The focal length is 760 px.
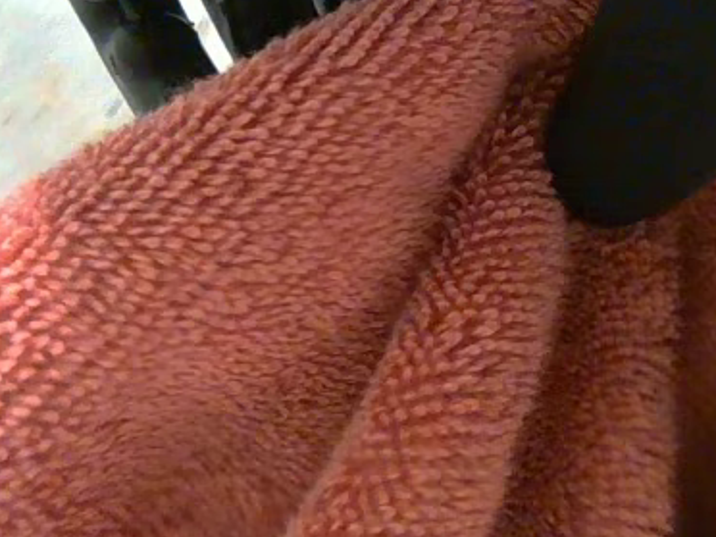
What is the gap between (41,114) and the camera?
2.146ft

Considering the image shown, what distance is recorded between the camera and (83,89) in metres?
0.659

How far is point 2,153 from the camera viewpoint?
64.6 centimetres

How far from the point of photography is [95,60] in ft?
2.185

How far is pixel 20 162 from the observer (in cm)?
64.4
